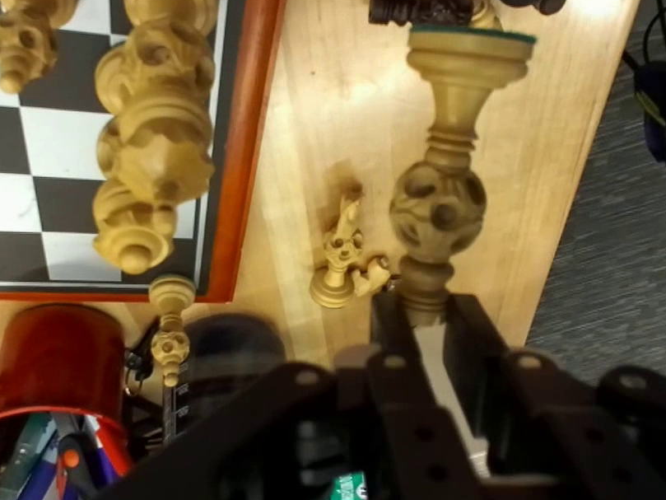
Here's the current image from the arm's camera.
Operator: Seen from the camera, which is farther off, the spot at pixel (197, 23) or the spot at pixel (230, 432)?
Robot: The spot at pixel (197, 23).
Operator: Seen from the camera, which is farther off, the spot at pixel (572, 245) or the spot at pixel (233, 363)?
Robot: The spot at pixel (572, 245).
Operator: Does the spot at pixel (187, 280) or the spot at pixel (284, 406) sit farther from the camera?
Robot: The spot at pixel (187, 280).
